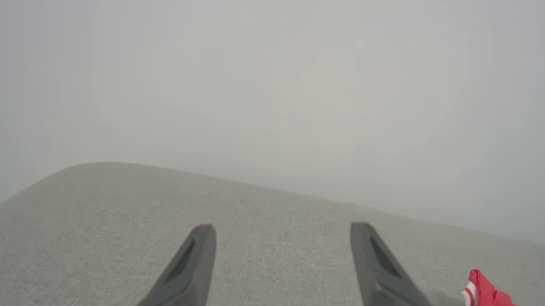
Give me the range from the camera to the spot at pixel <438, 83>.
a. 57.8 cm b. 100.7 cm
a
In terms of distance to the camera, which is greater: the spot at pixel <279, 192> or the spot at pixel <329, 22>?
a. the spot at pixel <279, 192> b. the spot at pixel <329, 22>
b
how far is the spot at pixel <279, 192> from the spot at pixel <275, 162> in real life
a. 21.2 cm b. 38.9 cm
a
Not the pixel distance, the real one: how far is the spot at pixel <3, 225> from the spot at pixel <329, 22>?
a. 147.7 cm b. 86.8 cm c. 251.2 cm d. 51.0 cm
d
How far is the spot at pixel <99, 94> from where the picture was taken?
a. 66.1 cm b. 132.7 cm
a
Can you tell how far the spot at pixel <3, 225> is from the camera?
a. 34.6 cm b. 23.6 cm
a
Camera distance of the spot at pixel <275, 162>?
a. 312.8 cm b. 67.1 cm c. 144.9 cm d. 31.1 cm
b
How far away from the viewer does the spot at pixel <219, 69> sit?
a. 31.1 cm b. 61.7 cm c. 15.6 cm
b
